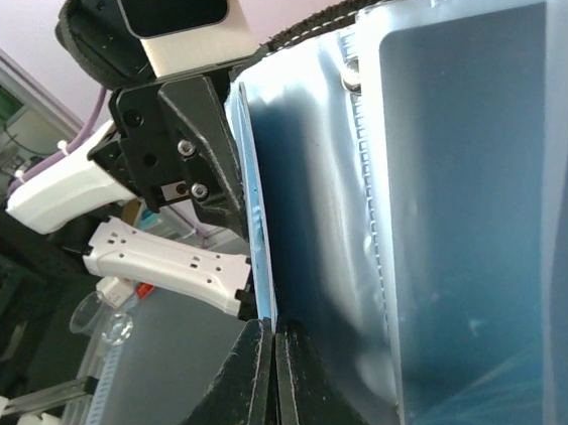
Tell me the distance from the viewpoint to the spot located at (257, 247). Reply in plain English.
The spot located at (257, 247) sits about 4.0 inches away.
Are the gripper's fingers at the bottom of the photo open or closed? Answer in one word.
Closed
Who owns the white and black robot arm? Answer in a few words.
Can't tell from the photo.
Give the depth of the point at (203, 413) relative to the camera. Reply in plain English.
The depth is 2.2 inches.
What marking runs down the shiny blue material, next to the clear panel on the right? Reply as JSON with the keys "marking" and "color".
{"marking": "a line of stitching", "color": "blue"}
